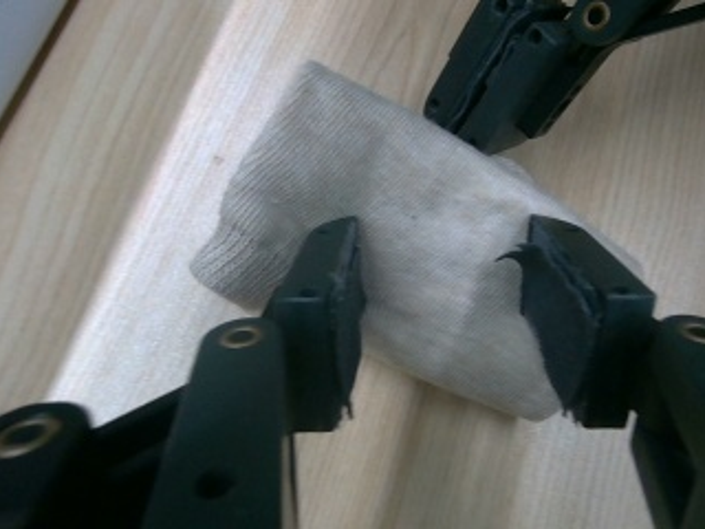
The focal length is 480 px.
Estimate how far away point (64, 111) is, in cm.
13.8
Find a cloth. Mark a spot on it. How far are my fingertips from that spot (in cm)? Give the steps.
Where the fingertips would meet: at (450, 296), depth ≈ 11.4 cm
Cloth: at (349, 157), depth ≈ 10.1 cm
Forward = object depth - fingertip depth = 10.1 - 11.4 = -1.3 cm
Right of the fingertips ≈ -2.2 cm
Down from the fingertips ≈ -3.0 cm
Straight-line distance = sqrt(forward^2 + right^2 + down^2) = sqrt((-1.3)^2 + (-2.2)^2 + (-3.0)^2) = 3.9 cm
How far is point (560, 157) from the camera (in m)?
0.139
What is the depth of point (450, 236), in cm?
10.5
